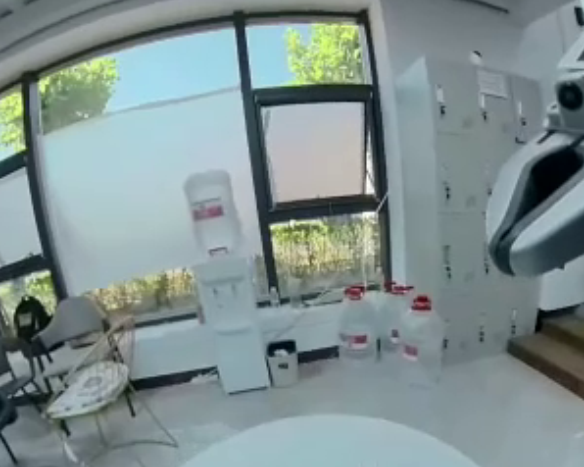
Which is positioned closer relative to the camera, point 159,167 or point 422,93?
point 422,93

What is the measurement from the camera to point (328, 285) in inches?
102.83

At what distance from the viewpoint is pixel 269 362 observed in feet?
6.050

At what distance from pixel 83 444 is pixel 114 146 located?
7.407 feet

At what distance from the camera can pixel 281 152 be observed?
2551 millimetres

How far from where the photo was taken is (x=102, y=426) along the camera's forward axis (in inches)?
60.43

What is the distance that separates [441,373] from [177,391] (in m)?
1.971

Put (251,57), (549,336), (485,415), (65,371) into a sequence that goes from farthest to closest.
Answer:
(251,57) > (549,336) > (65,371) > (485,415)

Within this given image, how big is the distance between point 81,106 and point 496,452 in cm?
376.6

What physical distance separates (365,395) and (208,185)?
1632 millimetres

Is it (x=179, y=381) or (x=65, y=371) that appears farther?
(x=179, y=381)

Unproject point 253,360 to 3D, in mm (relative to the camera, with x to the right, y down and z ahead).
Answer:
(-261, 807, 1798)

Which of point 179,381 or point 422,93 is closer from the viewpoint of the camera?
point 422,93

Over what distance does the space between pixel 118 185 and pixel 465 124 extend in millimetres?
2588

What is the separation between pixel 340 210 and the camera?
8.512 ft

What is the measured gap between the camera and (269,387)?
1841mm

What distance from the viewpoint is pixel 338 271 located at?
8.601ft

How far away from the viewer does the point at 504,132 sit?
181.5 cm

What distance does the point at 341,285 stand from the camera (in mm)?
2625

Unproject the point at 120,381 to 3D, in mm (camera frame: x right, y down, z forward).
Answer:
(-795, 616, 1127)

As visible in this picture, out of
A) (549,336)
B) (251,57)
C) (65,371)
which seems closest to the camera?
(65,371)

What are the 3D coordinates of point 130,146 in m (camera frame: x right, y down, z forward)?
(-1.312, -0.772, 2.400)

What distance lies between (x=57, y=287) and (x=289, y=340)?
208.5 cm
